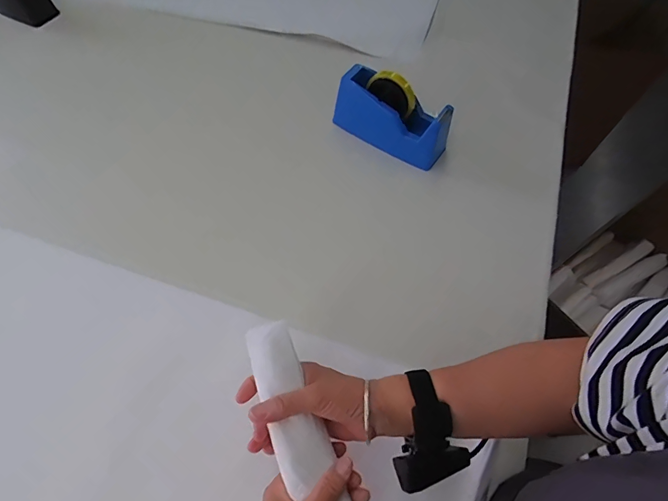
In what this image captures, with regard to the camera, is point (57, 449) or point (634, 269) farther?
point (634, 269)

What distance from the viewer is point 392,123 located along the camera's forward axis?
64.2cm

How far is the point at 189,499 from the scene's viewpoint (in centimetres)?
71.9

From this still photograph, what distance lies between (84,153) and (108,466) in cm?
62.7

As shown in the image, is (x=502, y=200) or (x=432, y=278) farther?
(x=432, y=278)

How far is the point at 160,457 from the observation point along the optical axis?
741mm

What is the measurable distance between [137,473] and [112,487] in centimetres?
4.6

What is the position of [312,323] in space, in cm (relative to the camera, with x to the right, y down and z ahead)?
(-5.2, 17.6, 90.4)

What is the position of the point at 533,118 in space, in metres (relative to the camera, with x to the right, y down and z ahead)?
(0.422, -0.280, 0.807)

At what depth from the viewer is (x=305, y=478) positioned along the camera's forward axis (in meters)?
0.339

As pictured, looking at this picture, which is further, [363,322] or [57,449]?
[363,322]

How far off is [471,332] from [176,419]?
0.655 meters

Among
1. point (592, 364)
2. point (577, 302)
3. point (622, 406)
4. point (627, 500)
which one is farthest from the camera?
point (577, 302)

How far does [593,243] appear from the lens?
4.932ft

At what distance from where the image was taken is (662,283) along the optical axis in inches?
50.99

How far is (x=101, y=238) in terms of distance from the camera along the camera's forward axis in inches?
29.57

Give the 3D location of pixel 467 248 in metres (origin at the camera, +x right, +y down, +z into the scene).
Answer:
(0.262, -0.004, 0.744)

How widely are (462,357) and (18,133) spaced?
1.040m

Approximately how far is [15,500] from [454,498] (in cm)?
65.4

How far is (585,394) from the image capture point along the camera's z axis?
323mm

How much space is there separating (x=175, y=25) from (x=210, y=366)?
2.460 ft

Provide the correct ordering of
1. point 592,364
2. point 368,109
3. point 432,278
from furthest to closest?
point 432,278, point 368,109, point 592,364

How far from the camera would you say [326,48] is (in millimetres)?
821
